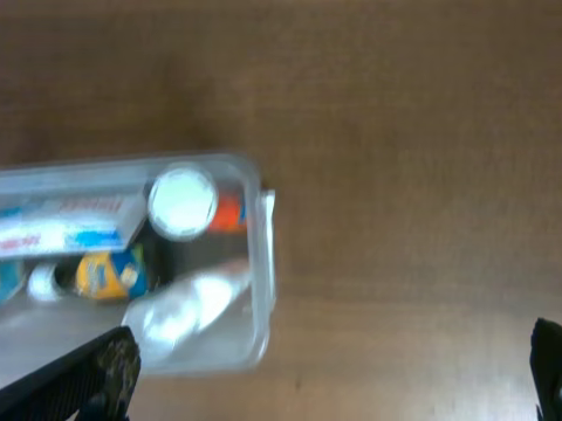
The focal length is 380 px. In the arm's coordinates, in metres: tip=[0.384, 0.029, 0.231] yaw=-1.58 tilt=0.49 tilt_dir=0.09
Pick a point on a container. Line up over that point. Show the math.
Container: pixel (8, 338)
Where the gripper would land: (334, 266)
Gap right in the picture ≈ -0.295 m
Gap up in the picture ≈ -0.069 m
Picture right, in the arm's axes = (cos(yaw), sin(yaw)) = (cos(-1.58), sin(-1.58)) = (-0.009, -1.000)
Picture up, in the arm's axes = (-sin(yaw), cos(yaw)) = (1.000, -0.009)
Move = gap right × picture right + gap up × picture up = -0.295 × (-0.009, -1.000) + (-0.069) × (1.000, -0.009) = (-0.066, 0.296) m
New position = tip + move = (0.384, 0.029) + (-0.066, 0.296) = (0.318, 0.325) m
Distance to move = √((-0.066)² + 0.296²) = 0.303 m
Lined up before moving (within 0.02 m)? 0.303 ≥ 0.02, so no
